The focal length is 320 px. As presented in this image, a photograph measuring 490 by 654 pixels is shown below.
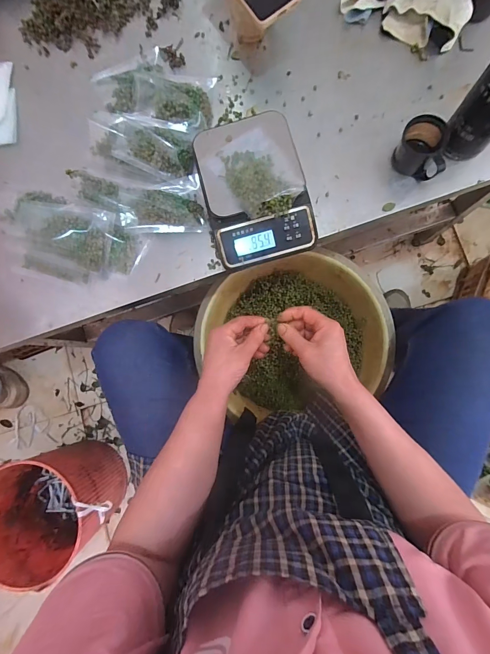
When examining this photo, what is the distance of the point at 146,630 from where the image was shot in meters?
0.251

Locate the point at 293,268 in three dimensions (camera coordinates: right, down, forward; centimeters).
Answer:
(10.3, -12.4, 68.5)

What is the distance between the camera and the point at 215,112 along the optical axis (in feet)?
1.813

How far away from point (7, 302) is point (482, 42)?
2.917ft

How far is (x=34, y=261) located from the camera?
0.521m

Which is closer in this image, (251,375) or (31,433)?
(251,375)

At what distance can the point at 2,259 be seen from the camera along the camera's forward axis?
0.531 m

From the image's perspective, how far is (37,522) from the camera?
2.873 feet

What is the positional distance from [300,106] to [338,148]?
0.333ft

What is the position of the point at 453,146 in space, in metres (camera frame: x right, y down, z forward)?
(0.311, -0.268, 0.480)

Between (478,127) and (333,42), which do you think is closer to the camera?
(478,127)

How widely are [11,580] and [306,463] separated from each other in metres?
0.762

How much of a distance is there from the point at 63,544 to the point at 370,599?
94.1 centimetres

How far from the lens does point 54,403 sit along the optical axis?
0.988 meters

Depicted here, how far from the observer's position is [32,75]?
1.949 ft

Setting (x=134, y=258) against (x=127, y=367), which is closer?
(x=127, y=367)

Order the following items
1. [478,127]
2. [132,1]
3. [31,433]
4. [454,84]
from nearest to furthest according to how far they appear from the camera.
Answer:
1. [478,127]
2. [454,84]
3. [132,1]
4. [31,433]

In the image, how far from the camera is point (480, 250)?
0.948 meters

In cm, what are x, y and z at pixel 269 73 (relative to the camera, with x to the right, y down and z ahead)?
(4.3, -44.0, 56.1)

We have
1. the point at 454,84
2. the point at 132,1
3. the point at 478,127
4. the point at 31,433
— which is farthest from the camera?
the point at 31,433

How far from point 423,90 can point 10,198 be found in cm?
70.7

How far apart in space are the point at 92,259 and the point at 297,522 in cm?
45.5

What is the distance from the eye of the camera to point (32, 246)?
1.625 ft
